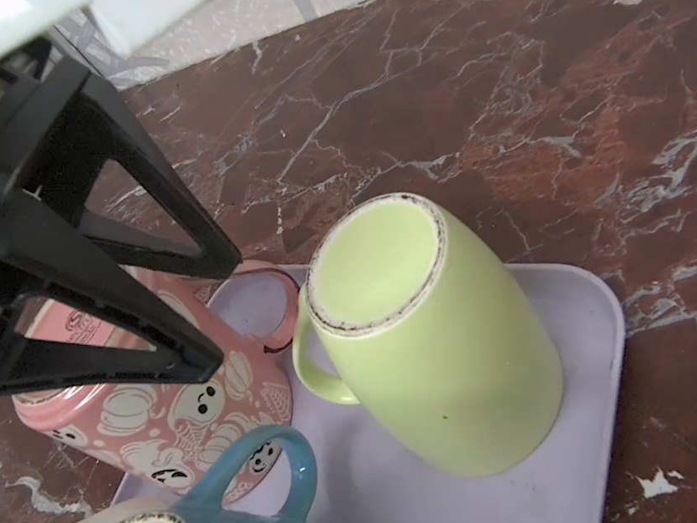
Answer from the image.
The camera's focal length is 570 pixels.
A person stands opposite the camera, facing it. Is 'reach right from the green mug at <416, 312>' the right advice for getting the mug handle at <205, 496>?
Answer: yes
Using screen coordinates where y increases downward, is the dy needed to move a cursor from the green mug at <416, 312> to the mug handle negative or positive?
Answer: positive
If the image is revealed gradually from the bottom up, which of the mug handle or the green mug at <416, 312> appears first?
Answer: the mug handle
From the camera's view, which of the two is not the leftmost: the green mug at <416, 312> or the pink ghost mug at <160, 430>?
Answer: the green mug
Pulling the mug handle to centre it in the picture: is the trailing edge its left or right side?
Answer: left
